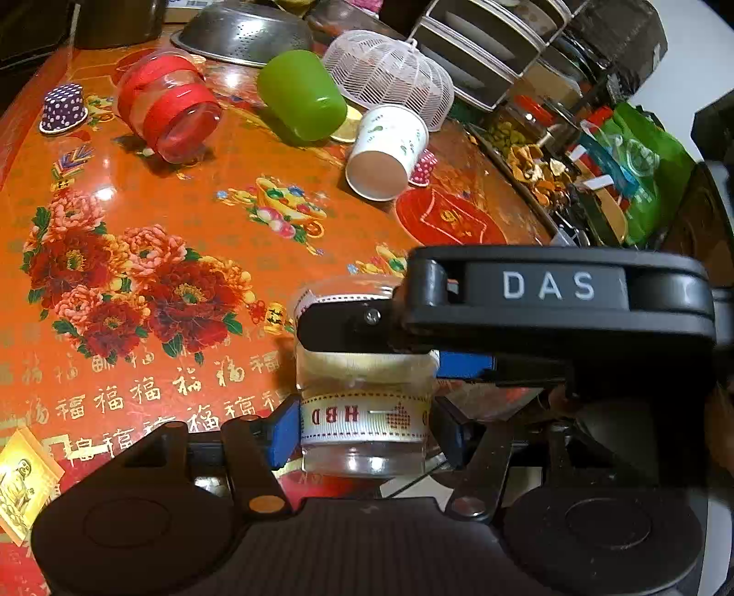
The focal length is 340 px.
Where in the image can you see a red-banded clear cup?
(169,107)

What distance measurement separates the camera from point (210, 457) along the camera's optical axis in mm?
86

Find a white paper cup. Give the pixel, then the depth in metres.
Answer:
[388,153], 0.240 metres

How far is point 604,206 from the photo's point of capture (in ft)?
2.52

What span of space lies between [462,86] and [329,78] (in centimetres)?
44.1

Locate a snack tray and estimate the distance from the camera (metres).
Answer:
(542,155), 0.507 metres

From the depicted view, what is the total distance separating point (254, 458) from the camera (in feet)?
0.25

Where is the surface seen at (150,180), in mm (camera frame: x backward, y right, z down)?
(-189, -152, -102)

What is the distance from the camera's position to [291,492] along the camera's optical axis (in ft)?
0.47

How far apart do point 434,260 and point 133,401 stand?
0.474 ft

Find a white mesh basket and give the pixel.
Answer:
[390, 76]

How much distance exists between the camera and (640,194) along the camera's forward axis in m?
0.69

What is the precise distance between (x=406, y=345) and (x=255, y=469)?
1.94 inches

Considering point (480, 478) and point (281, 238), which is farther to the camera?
point (281, 238)

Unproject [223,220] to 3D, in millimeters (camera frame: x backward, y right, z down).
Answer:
(-204, -94, -68)

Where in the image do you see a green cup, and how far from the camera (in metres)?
(302,93), 0.248 metres

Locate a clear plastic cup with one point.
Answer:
(364, 412)

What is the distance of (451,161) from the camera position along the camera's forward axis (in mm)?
441

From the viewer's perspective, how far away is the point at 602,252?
0.06m

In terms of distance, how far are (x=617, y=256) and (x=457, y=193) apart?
36.7 cm

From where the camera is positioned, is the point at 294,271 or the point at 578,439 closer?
the point at 578,439

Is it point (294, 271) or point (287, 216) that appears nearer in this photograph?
point (294, 271)

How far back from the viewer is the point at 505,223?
0.42 m
